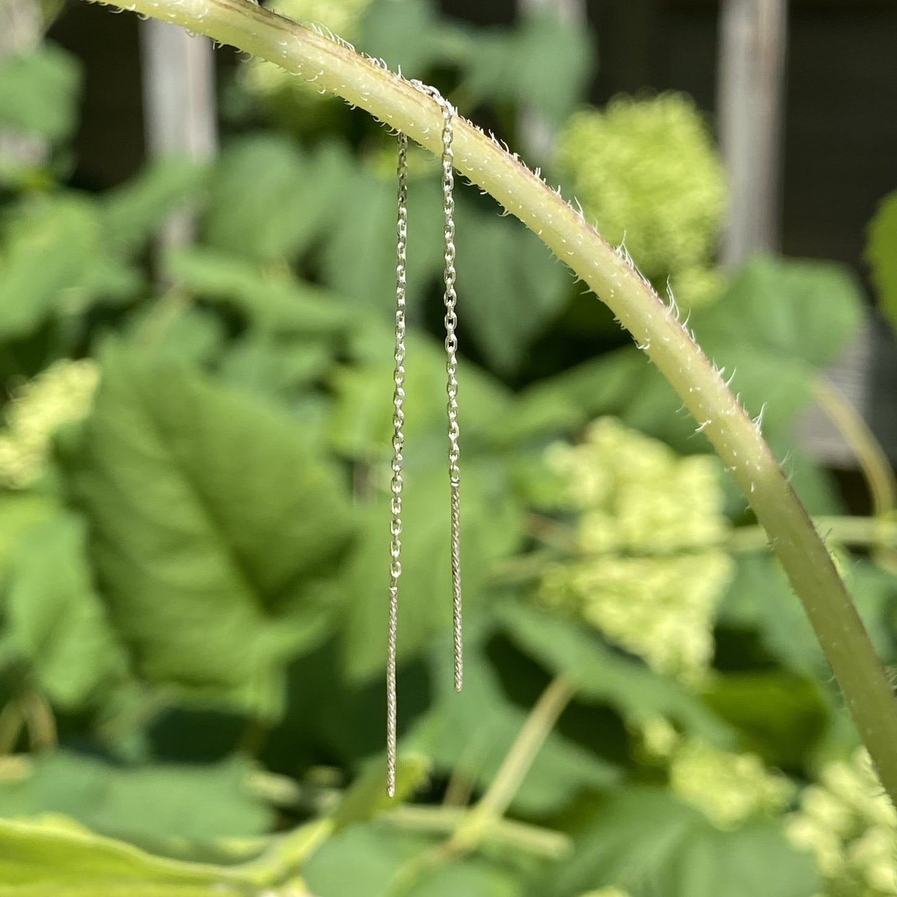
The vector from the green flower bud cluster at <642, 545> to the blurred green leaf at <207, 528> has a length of 134 millimeters.
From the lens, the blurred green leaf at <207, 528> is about 471 millimeters away.
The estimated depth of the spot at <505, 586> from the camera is 536 millimeters.
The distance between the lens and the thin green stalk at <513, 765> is 465 millimeters.
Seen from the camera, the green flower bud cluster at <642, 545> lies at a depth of 515 millimeters.
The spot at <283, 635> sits 479 millimeters from the camera.
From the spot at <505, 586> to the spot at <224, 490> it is 111 millimeters.
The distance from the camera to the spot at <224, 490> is 466 millimeters.
